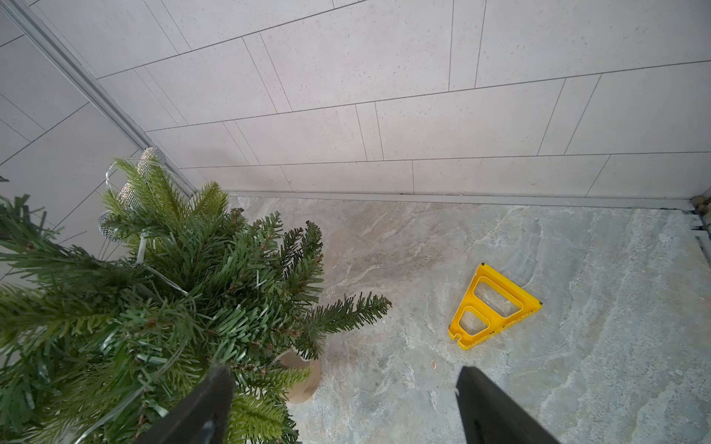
- How far is the spot at (565, 407) from me, looking through this camera?
A. 303mm
B. 952mm
C. 171mm
D. 538mm
- A
- Need depth of the spot at (560, 36) from the camera.
A. 554mm
B. 312mm
C. 984mm
- B
- Is the spot at (76, 323) less than 300mm out from the lens?
A. No
B. Yes
- B
